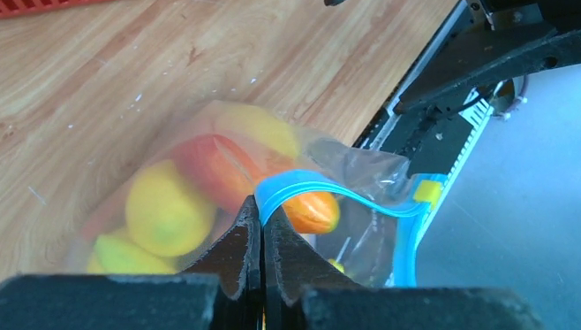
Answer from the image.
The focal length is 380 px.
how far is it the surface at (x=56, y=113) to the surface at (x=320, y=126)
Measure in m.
About 0.28m.
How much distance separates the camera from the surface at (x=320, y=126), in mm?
I'd say 452mm.
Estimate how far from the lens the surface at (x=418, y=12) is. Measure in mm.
531mm or so.
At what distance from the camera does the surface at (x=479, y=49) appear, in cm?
About 23cm from the camera.
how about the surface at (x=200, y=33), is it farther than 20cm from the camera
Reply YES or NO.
YES.
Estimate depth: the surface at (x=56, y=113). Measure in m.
Roughly 0.35m from the viewpoint.
